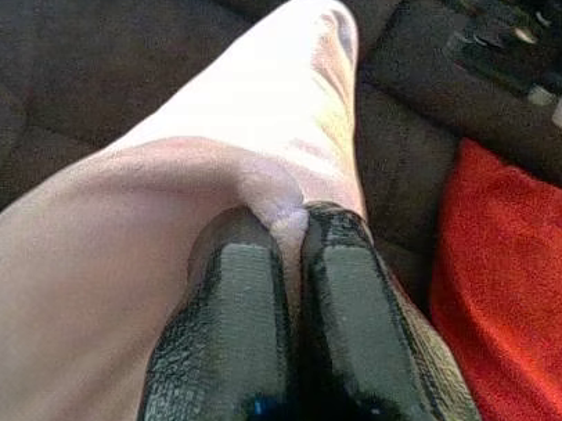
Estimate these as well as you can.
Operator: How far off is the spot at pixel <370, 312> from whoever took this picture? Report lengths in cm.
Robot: ~6.6 centimeters
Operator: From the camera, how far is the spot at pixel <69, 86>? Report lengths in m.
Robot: ~0.525 meters
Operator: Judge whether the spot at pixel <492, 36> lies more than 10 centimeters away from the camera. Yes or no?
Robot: yes
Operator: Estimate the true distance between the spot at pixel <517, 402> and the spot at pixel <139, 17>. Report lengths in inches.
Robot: ~25.3 inches
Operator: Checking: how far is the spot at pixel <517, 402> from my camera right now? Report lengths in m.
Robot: ~0.731 meters
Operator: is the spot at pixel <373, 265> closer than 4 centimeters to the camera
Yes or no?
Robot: no
